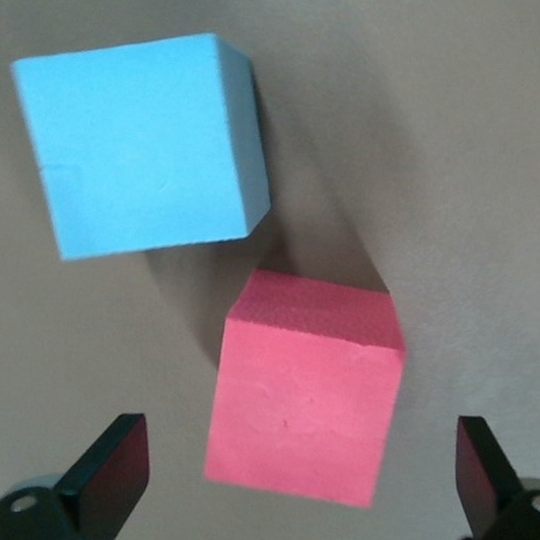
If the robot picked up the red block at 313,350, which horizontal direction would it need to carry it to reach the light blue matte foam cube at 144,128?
left
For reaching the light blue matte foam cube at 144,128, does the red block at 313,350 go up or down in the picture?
up
